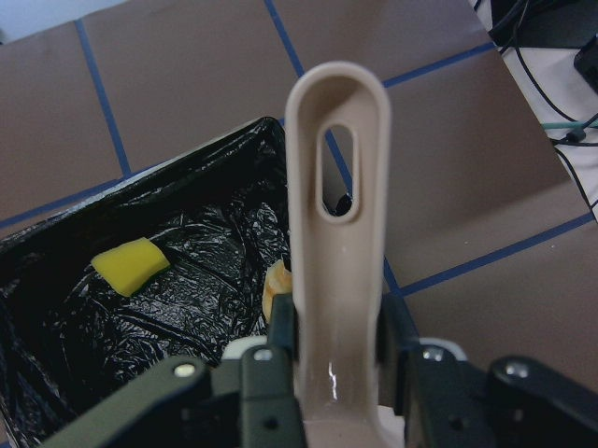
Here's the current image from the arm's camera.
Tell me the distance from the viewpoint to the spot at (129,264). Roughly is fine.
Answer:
Depth: 47 centimetres.
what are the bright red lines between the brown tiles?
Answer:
the lines between the brown tiles are dark blue, not bright red.
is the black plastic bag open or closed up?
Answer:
the black plastic bag is open.
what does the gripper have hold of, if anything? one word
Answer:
handle
